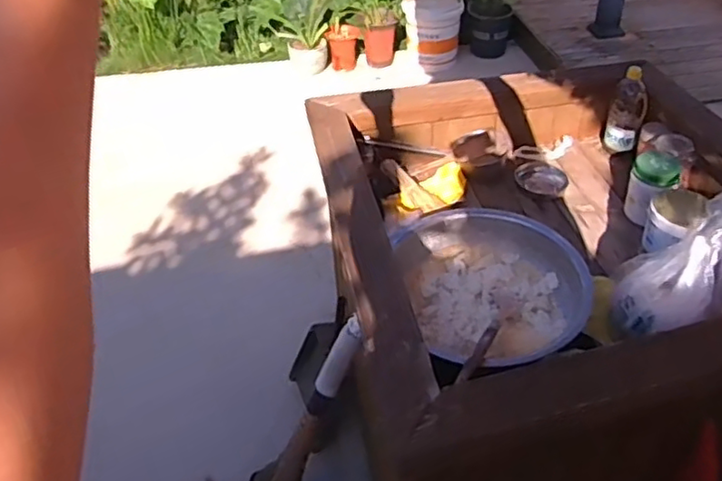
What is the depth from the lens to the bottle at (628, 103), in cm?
164.5
